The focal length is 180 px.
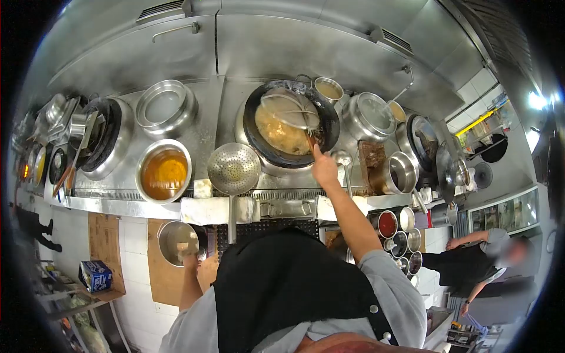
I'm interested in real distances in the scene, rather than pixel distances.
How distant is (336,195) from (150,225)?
170.6cm

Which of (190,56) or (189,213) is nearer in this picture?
(189,213)

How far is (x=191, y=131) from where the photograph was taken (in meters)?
0.914

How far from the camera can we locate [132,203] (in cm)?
66.3

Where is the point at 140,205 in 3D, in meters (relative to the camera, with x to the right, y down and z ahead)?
(-0.729, 0.137, 0.692)

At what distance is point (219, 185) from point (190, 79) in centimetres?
84.0

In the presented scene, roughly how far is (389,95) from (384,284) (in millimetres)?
1321

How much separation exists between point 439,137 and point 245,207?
2108 mm

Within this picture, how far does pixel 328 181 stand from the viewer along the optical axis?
0.582 m

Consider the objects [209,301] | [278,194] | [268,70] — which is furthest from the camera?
[268,70]

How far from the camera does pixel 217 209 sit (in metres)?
0.730

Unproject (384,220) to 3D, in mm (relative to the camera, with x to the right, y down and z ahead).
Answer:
(550, 237, 884)

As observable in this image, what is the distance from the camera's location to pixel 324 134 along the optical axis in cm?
85.1

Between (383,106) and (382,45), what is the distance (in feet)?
1.460

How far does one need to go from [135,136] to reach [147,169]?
389mm

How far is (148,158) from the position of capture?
0.665 m

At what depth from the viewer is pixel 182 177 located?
79.8 centimetres

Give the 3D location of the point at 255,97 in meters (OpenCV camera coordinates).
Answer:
(-0.136, -0.367, 0.764)

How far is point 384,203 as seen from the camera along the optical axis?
1004 millimetres

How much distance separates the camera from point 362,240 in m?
0.466

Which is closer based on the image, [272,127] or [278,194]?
[272,127]

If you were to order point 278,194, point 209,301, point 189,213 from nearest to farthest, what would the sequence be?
point 209,301 → point 189,213 → point 278,194
